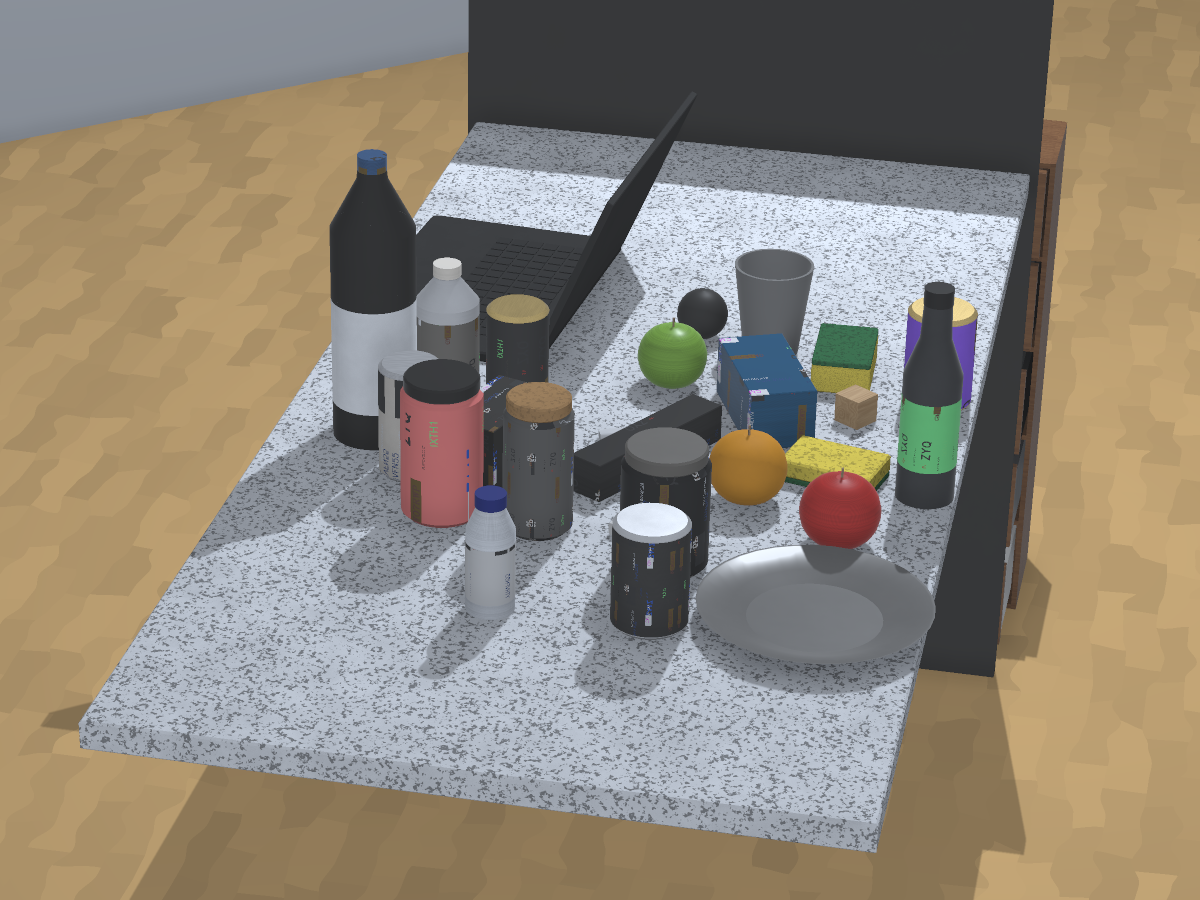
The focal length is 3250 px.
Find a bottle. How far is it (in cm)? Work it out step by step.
Position in the image: (449, 315)
Edge pixels: (417, 314), (479, 314)
Size in pixels = 479 - 417 = 62 px
Real size ≈ 6.6 cm
Depth = focal length · real size / size in pixels = 3250 · 6.6 / 62 = 346.0 cm
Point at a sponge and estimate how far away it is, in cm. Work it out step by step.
Position in the image: (844, 357)
Edge pixels: (813, 356), (875, 362)
Size in pixels = √((875 - 813)² + (362 - 356)²) = 62 px
Real size ≈ 6.7 cm
Depth = focal length · real size / size in pixels = 3250 · 6.7 / 62 = 351.2 cm
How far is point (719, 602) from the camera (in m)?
3.069
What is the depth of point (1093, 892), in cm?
395.9
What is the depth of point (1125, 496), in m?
4.883
